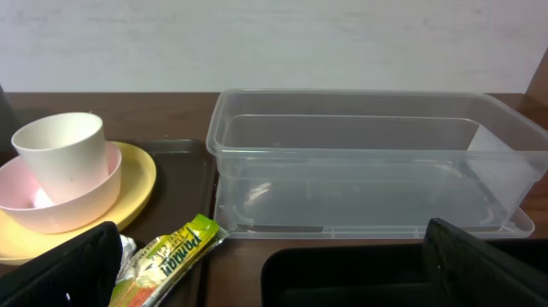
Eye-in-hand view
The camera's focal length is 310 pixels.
Moving straight along its axis, the tool tip reaches the level of the cup at 58,151 after seventeen centimetres.
With the gripper as reference, the cup at 58,151 sits to the left.
